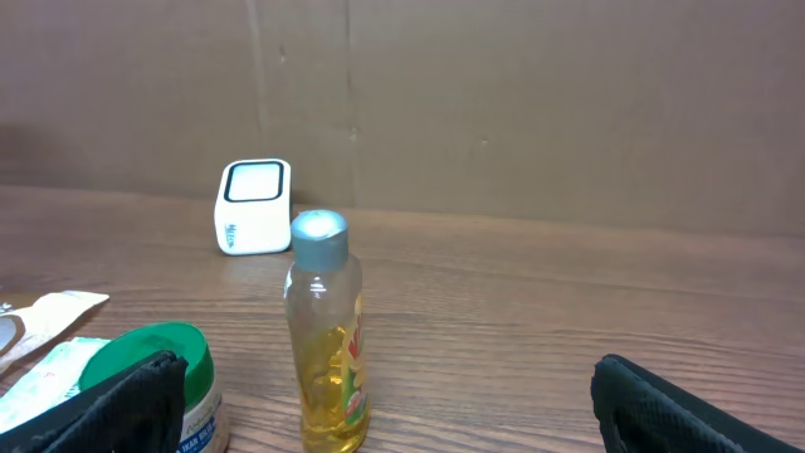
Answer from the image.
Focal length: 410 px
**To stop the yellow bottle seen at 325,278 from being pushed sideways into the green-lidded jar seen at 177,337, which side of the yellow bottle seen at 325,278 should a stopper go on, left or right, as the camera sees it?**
left

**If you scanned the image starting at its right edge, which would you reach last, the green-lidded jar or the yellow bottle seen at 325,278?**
the green-lidded jar

